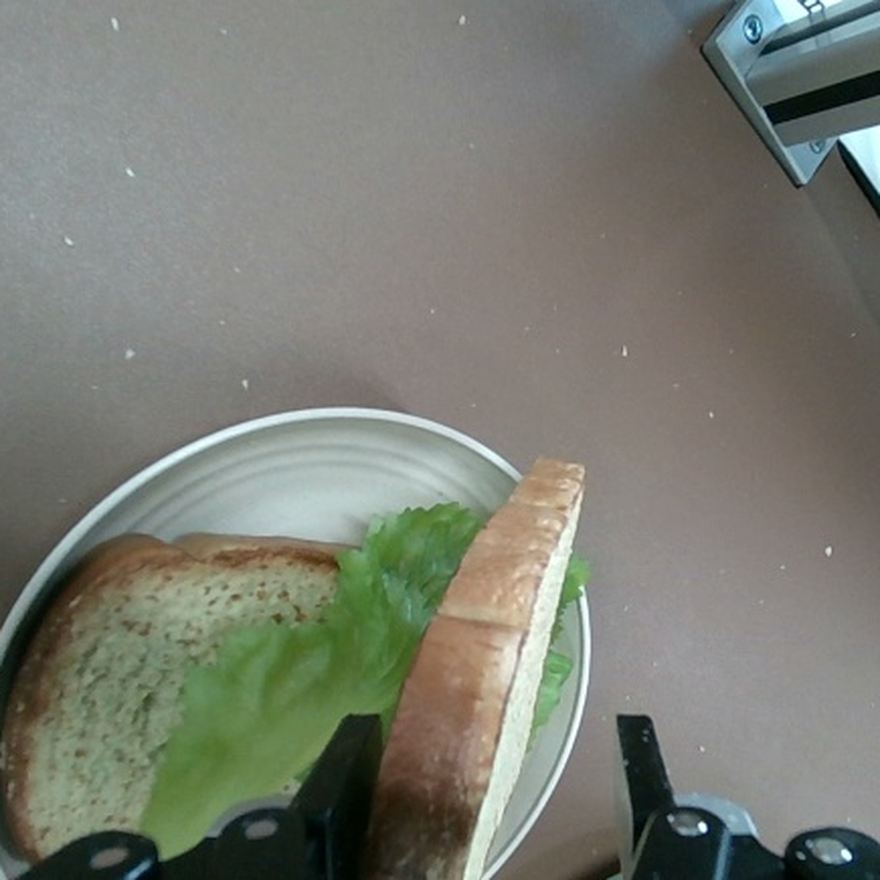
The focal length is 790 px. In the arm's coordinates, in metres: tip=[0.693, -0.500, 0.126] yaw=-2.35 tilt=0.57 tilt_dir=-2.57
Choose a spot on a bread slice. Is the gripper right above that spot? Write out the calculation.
Bread slice: pixel (146, 607)
Spot straight below the gripper: (392, 651)
Offset right in the image: about -0.056 m
Offset up in the image: about 0.011 m
Image right, in the arm's axes = (cos(yaw), sin(yaw)) = (cos(-2.35), sin(-2.35)) = (-0.703, -0.711)
Image up, in the arm's axes = (-sin(yaw), cos(yaw)) = (0.711, -0.703)
Move = offset right * image right + offset up * image up = -0.056 * (-0.703, -0.711) + 0.011 * (0.711, -0.703) = (0.047, 0.032) m
Target = tip + move = (0.693, -0.500) + (0.047, 0.032) = (0.740, -0.468) m
Distance to move = sqrt(0.047^2 + 0.032^2) = 0.057 m
Lined up (within 0.02 m)? 0.057 >= 0.02, so no
